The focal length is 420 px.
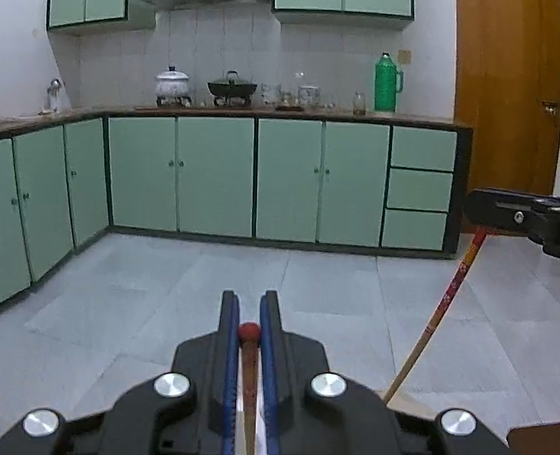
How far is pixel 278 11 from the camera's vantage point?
6.955 ft

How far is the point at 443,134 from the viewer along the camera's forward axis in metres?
2.094

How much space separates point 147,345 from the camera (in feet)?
4.796

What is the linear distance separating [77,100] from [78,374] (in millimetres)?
2284

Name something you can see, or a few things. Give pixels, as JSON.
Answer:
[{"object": "red-tipped chopstick", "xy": [249, 397]}]

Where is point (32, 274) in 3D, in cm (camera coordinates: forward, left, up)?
(172.9, 115.9, -23.6)

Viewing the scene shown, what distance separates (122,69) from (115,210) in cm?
106.3

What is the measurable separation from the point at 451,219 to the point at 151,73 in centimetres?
218.6

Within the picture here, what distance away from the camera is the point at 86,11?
2.216 m

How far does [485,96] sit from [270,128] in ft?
4.942

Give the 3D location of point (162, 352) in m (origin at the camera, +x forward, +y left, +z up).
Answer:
(1.431, 0.416, -0.457)

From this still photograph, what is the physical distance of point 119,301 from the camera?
1.751m

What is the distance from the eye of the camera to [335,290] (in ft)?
6.501

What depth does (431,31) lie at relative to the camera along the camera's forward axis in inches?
94.75

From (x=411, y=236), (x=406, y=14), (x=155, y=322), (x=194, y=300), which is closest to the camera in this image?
(x=155, y=322)

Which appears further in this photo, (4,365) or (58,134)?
(58,134)

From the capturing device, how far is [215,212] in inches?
95.74

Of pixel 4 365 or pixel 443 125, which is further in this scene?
pixel 443 125
